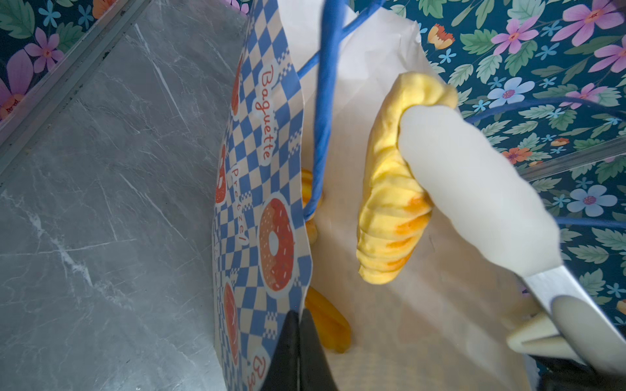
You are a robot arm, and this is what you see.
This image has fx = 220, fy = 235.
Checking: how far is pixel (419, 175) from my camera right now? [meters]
0.123
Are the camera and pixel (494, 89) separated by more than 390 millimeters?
Yes.
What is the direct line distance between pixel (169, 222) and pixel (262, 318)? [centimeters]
26.6
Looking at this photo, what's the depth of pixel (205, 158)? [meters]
0.354
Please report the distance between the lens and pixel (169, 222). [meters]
0.308
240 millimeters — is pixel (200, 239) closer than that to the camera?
No.
